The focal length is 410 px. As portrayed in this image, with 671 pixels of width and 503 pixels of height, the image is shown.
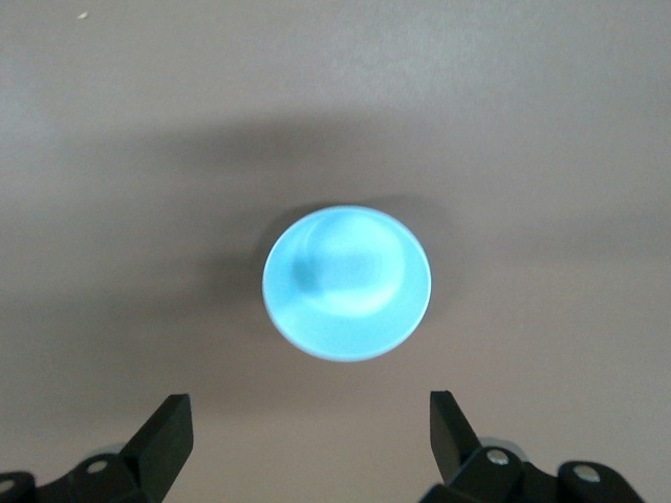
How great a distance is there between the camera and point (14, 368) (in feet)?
1.25

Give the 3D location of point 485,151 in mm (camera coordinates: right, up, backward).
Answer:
(110, 76, -300)

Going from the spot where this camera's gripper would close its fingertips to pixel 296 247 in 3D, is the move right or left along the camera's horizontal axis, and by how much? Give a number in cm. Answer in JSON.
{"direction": "left", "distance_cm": 2.3}

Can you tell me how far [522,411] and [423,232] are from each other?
208 millimetres

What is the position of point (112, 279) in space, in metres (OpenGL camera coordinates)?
(-0.193, -0.022, -0.345)

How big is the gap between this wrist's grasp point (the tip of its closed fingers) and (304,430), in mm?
263

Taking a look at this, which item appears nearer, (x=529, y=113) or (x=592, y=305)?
(x=529, y=113)

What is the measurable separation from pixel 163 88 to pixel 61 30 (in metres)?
0.07

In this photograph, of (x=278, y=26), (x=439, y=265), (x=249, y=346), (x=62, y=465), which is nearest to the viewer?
(x=278, y=26)

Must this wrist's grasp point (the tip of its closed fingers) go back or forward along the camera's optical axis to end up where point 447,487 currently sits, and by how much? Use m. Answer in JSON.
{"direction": "back", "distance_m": 0.077}

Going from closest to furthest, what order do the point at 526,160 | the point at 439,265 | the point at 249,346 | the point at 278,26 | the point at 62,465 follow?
1. the point at 278,26
2. the point at 526,160
3. the point at 439,265
4. the point at 249,346
5. the point at 62,465

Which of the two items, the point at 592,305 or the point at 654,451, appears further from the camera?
the point at 654,451

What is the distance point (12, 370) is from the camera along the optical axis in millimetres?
383

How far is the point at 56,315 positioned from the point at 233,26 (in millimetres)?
291

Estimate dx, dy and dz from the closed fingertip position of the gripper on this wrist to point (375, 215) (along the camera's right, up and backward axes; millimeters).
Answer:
(39, 88, -137)

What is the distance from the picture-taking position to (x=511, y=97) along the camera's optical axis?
28.7 centimetres

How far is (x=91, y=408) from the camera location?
39.6cm

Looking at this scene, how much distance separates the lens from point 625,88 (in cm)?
28.1

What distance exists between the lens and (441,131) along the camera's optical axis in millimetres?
296

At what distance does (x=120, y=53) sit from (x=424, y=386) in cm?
36.4

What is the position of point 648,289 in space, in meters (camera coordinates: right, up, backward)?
(0.259, -0.031, -0.335)

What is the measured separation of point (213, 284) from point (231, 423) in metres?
0.15

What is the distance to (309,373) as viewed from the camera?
1.231 feet

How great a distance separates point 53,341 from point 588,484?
1.391 feet

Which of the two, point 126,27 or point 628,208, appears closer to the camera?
point 126,27

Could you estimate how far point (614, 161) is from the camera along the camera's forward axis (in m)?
0.30

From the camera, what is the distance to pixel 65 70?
0.29 metres
